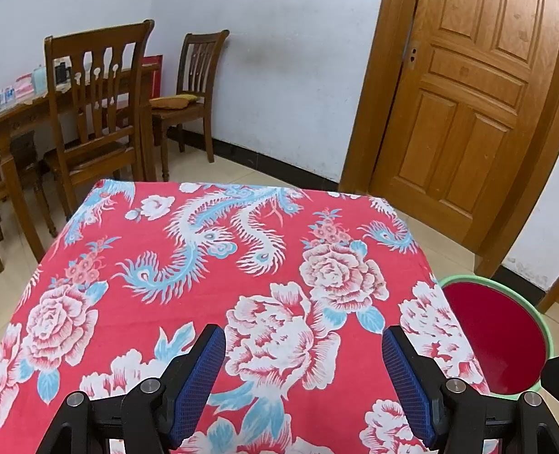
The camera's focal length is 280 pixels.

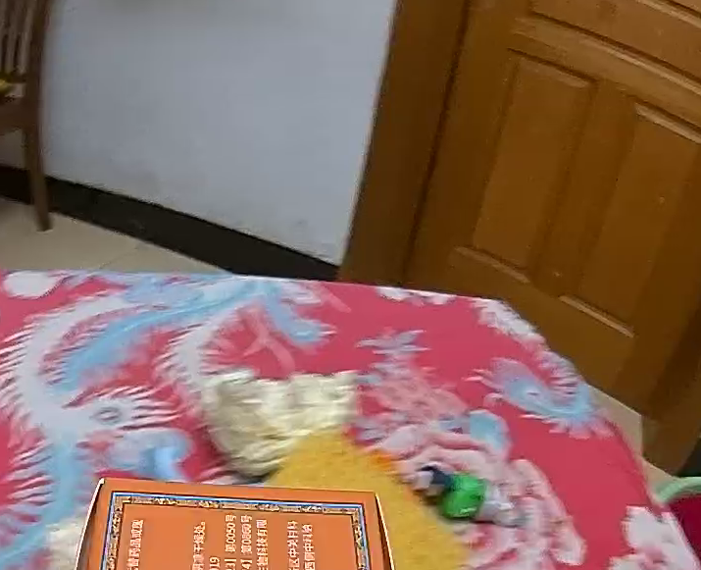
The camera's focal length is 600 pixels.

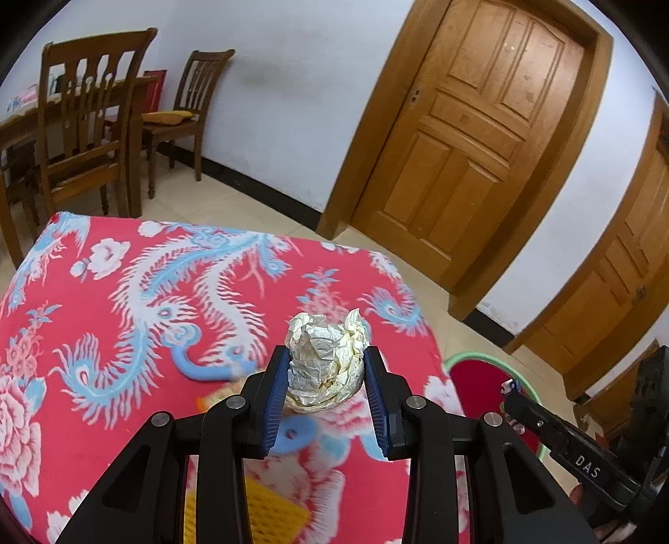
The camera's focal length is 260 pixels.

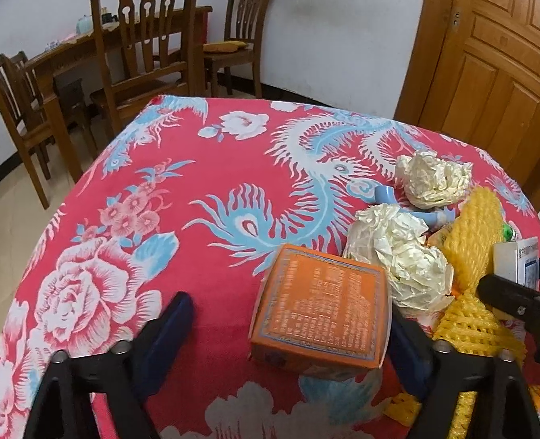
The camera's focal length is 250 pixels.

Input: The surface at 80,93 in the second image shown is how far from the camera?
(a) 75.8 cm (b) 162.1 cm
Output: b
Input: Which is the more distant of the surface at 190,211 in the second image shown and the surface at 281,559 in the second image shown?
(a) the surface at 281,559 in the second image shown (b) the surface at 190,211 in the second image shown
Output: b
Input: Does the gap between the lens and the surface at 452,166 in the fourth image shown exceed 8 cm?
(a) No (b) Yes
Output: b
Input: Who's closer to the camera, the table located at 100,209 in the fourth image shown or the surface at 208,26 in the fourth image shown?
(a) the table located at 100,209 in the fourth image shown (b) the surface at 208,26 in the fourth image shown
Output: a
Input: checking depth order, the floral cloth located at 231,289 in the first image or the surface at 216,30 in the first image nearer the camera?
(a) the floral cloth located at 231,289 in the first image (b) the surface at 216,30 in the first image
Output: a
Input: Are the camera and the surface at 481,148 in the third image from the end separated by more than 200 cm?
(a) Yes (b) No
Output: b
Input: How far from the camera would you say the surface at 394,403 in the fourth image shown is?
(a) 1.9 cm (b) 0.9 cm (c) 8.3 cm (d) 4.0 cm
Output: c
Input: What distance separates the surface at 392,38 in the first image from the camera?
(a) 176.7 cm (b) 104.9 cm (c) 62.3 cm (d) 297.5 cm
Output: b
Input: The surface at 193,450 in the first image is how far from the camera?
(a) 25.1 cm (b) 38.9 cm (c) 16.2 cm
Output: c
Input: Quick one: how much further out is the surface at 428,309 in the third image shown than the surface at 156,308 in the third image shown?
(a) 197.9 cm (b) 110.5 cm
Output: b
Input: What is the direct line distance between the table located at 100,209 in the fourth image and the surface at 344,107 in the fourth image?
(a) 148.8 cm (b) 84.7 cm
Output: a
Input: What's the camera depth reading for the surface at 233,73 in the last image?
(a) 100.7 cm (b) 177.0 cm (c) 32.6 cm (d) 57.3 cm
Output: b
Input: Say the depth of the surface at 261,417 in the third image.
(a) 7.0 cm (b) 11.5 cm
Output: a
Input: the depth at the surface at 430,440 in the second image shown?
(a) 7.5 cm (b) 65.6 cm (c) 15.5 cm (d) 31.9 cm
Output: d
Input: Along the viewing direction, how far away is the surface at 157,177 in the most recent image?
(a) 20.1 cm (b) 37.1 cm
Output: a
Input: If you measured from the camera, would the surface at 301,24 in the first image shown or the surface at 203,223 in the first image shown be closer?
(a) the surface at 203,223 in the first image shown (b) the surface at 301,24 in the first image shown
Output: a
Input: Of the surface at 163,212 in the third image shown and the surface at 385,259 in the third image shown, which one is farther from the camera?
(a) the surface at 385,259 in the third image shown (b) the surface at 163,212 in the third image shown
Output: b
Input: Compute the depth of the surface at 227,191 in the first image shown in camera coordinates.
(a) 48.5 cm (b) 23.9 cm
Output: a
